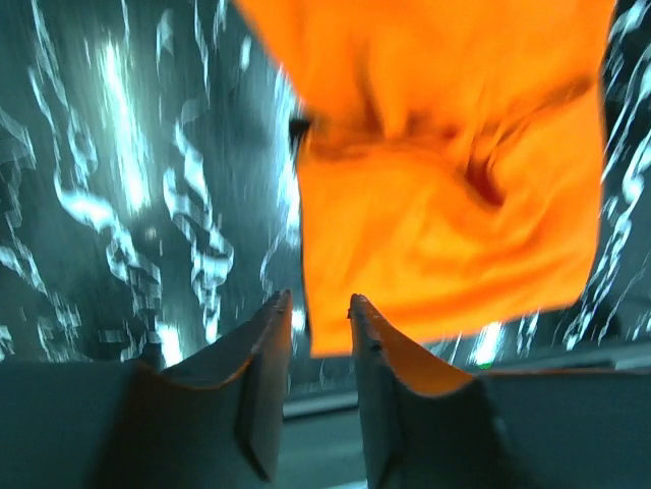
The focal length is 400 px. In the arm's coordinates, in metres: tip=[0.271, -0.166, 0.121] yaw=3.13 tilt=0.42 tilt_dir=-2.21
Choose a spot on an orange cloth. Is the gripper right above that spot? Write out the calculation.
Orange cloth: at (451, 157)
Going straight down, the gripper lands at: (277, 190)
Gap right in the picture ~ 0.103 m
Gap up in the picture ~ 0.020 m
Picture right, in the arm's axes = (cos(yaw), sin(yaw)) = (cos(3.13), sin(3.13)) = (-1.000, 0.012)
Picture up, in the arm's axes = (-sin(yaw), cos(yaw)) = (-0.012, -1.000)
Move = gap right * picture right + gap up * picture up = 0.103 * (-1.000, 0.012) + 0.020 * (-0.012, -1.000) = (-0.103, -0.019) m
New position = tip + move = (0.271, -0.166) + (-0.103, -0.019) = (0.168, -0.185) m
Length of the move = sqrt((-0.103)**2 + (-0.019)**2) = 0.105 m
Lined up (within 0.02 m)? 0.105 >= 0.02, so no
